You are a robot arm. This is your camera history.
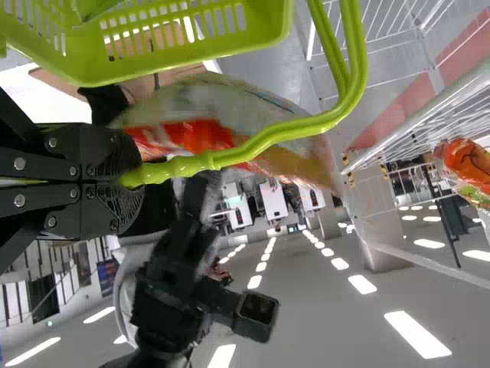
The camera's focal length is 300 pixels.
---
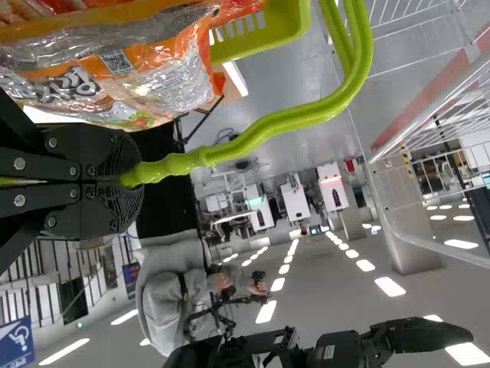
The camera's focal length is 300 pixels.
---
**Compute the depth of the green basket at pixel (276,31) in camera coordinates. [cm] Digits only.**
37.8

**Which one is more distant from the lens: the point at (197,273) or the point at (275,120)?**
point at (197,273)

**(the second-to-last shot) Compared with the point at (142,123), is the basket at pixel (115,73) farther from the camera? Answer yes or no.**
Yes

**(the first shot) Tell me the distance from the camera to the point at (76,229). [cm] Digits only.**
15.1

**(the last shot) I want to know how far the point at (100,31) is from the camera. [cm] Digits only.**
19.4

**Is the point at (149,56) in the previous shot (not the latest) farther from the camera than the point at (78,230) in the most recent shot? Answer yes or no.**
Yes

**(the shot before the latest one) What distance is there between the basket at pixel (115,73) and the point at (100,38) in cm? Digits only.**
4.4

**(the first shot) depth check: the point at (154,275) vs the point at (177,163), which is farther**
point at (154,275)

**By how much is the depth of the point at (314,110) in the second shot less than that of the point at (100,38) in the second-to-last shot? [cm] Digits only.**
12.4

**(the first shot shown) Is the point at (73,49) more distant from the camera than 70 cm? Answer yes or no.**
No

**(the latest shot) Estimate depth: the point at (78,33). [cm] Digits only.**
19.2

